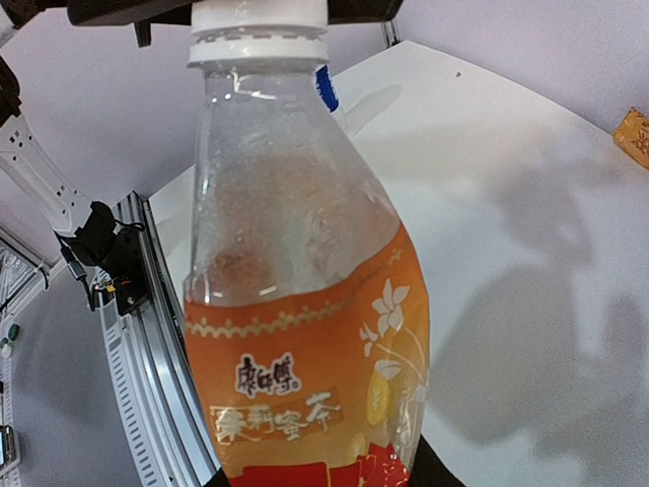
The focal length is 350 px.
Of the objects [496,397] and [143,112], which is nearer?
[496,397]

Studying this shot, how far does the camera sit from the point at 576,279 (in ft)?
1.071

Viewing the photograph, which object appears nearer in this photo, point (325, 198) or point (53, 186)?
point (325, 198)

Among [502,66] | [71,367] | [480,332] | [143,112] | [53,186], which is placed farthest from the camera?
[143,112]

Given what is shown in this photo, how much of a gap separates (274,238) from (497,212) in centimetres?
42.0

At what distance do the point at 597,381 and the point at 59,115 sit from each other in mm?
916

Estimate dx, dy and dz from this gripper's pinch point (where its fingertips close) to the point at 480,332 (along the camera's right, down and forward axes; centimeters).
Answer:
(16.2, 4.3, 24.1)

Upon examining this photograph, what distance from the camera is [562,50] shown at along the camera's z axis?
1.365 feet

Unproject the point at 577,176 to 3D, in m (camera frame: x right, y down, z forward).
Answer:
(0.358, -0.094, 0.396)

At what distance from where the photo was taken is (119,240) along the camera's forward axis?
1.672 feet

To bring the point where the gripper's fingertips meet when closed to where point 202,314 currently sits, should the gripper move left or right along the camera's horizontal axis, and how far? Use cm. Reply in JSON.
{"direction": "left", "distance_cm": 2.1}

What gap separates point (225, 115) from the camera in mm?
63

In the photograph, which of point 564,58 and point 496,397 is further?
point 564,58

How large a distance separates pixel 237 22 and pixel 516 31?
0.641 m

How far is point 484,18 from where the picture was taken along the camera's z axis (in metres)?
0.511

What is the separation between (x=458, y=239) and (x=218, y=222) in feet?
1.278

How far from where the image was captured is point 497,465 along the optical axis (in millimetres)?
254

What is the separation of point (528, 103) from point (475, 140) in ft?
0.491

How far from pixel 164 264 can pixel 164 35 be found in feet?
1.402

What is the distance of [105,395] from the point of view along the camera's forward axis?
415 millimetres

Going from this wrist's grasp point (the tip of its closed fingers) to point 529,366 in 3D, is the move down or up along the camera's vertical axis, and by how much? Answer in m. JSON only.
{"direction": "down", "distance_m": 0.075}

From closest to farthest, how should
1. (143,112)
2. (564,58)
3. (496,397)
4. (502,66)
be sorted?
(496,397) → (564,58) → (502,66) → (143,112)

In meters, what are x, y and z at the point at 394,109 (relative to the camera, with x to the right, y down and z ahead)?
(0.123, -0.238, 0.581)

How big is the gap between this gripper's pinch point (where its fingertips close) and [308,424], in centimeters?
5.0

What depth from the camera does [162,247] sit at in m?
0.554

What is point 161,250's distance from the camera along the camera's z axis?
0.551m

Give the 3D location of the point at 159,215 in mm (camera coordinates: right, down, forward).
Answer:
(-317, -51, 607)
